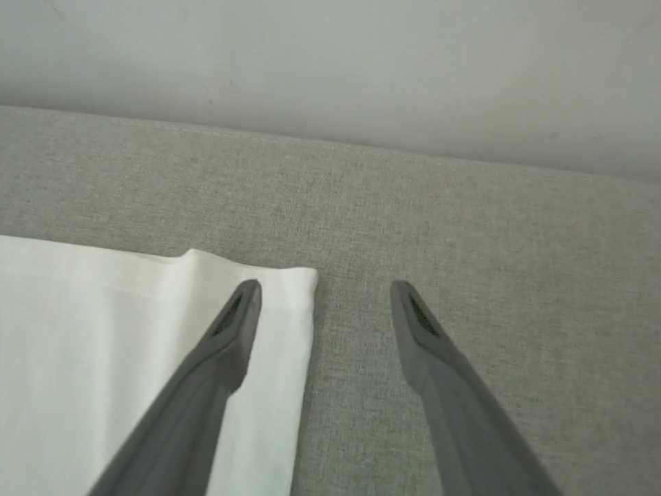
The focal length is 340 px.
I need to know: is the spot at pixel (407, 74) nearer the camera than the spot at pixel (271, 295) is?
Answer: No.
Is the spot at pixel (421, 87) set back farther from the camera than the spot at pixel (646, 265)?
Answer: Yes.
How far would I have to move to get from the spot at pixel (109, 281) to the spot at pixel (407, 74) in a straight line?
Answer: Around 0.226 m.
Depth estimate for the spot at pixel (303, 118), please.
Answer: Around 0.306 m.
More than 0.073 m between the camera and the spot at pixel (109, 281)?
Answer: Yes.
